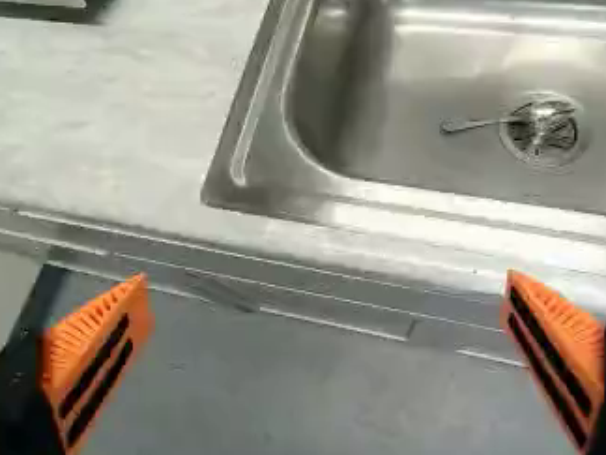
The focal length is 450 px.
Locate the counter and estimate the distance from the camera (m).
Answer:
[83,79], 0.450 m

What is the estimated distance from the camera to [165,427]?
3.808ft

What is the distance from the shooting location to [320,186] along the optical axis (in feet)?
1.192

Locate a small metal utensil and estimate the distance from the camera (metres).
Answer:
[472, 124], 0.578 metres

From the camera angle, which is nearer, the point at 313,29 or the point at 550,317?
the point at 550,317

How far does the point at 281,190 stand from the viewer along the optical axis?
0.369m

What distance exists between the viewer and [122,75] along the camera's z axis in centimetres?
44.1

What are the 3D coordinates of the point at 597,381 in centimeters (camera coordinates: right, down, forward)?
(8.0, 4.1, 12.1)

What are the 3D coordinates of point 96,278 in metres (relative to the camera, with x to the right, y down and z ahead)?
(-0.586, 0.140, 1.320)

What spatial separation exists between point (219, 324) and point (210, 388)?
0.151m

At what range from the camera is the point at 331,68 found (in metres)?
0.498

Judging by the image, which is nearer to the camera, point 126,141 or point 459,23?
point 126,141

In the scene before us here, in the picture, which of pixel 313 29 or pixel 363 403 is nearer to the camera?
pixel 313 29

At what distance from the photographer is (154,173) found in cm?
39.9

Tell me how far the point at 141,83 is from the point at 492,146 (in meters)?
0.429

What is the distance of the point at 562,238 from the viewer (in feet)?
1.032

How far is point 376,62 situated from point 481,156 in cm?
19.4

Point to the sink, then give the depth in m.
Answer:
(511, 227), 0.324 m

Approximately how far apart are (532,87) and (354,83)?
0.794ft

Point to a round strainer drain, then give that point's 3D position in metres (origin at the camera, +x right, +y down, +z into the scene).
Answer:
(545,128), at (0.317, -0.129, 0.560)

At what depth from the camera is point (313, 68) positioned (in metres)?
0.447
